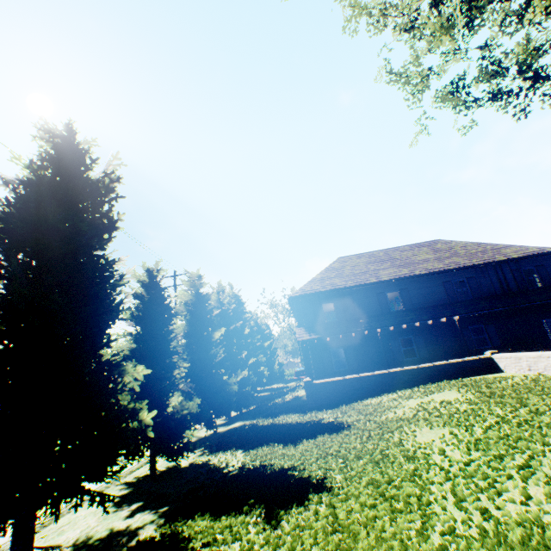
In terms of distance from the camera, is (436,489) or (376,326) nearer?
(436,489)

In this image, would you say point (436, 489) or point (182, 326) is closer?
point (436, 489)

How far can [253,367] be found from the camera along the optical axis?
2658cm

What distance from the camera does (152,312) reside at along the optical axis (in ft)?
41.0

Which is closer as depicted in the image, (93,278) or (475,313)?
(93,278)

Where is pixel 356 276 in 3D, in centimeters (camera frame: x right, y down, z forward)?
(674, 11, 2281)

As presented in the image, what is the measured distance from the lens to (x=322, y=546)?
12.9ft

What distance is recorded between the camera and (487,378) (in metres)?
12.6

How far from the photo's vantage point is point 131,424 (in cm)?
772

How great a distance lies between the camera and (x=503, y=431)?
19.9 ft

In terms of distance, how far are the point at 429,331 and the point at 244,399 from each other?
49.8ft

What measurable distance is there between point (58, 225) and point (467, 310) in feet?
75.5

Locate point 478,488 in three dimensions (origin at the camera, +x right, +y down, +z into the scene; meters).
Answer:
(3.07, 3.22, 4.17)

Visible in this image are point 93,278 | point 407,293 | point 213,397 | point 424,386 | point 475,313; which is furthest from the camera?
point 407,293

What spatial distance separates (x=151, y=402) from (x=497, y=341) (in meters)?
22.1

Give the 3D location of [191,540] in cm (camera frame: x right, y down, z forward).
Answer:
(-168, 531, 552)

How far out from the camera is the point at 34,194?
8172mm

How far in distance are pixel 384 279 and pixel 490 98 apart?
12348 millimetres

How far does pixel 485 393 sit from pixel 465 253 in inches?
654

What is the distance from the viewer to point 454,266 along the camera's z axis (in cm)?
2117

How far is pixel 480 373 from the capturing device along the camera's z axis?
1447 centimetres

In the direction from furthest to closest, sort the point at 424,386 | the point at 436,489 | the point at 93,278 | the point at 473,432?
the point at 424,386
the point at 93,278
the point at 473,432
the point at 436,489

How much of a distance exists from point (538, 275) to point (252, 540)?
1009 inches
